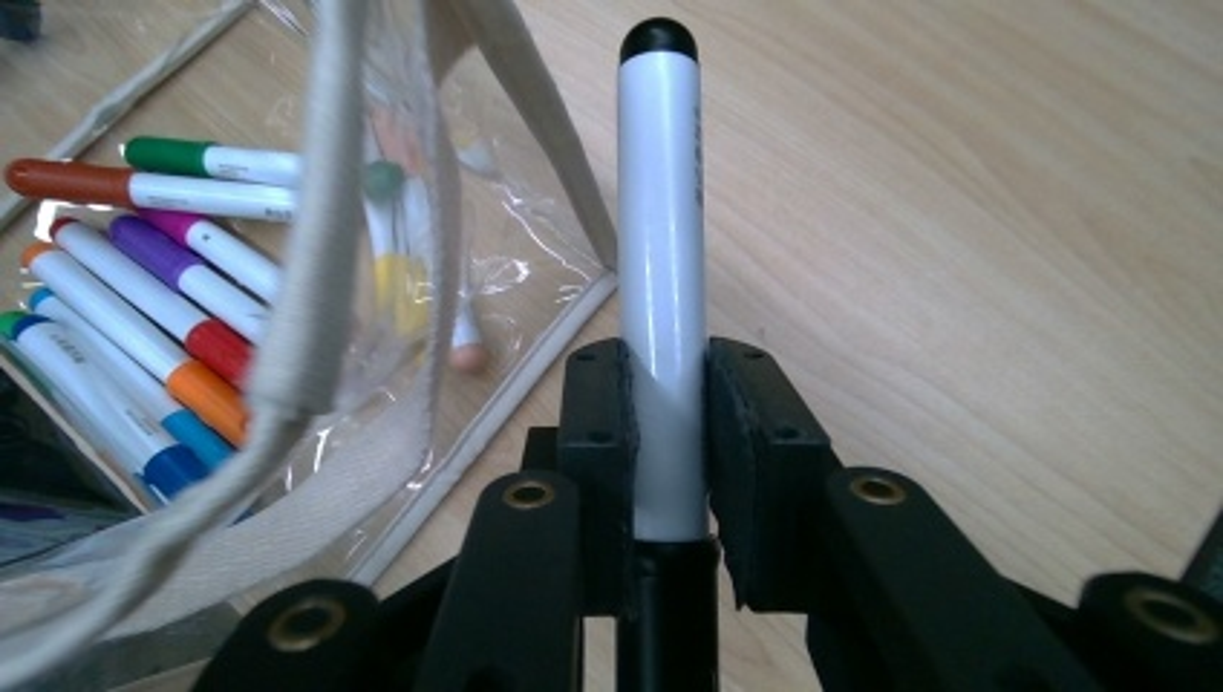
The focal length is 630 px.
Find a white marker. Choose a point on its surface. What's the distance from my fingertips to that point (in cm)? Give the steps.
Where the fingertips would meet: pixel (659, 382), depth ≈ 11.2 cm
White marker: pixel (659, 70), depth ≈ 11.9 cm
Forward = object depth - fingertip depth = 11.9 - 11.2 = 0.7 cm
Right of the fingertips ≈ 0.0 cm
Down from the fingertips ≈ -5.9 cm
Total distance = √(forward² + right² + down²) = √(0.7² + 0.0² + (-5.9)²) = 5.9 cm
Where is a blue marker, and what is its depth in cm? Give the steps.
Position in the image: (137, 442)
Edges: (82, 416), (115, 383)
Size in the image = √((115 - 82)² + (416 - 383)²) = 47 px
True size ≈ 2.0 cm
Distance from the camera = focal length · true size / size in the image = 630 · 2.0 / 47 = 26.8 cm
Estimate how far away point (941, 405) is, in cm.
25.8
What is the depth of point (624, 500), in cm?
7.9
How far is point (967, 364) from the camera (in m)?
0.262
